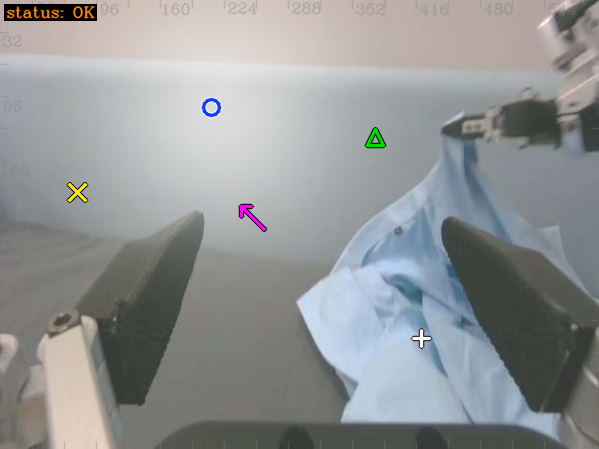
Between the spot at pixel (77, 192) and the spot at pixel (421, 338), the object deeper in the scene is the spot at pixel (77, 192).
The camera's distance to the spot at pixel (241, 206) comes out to 31.0 in.
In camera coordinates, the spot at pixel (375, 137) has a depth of 28.0 in.
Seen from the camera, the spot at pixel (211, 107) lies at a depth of 29.4 in.
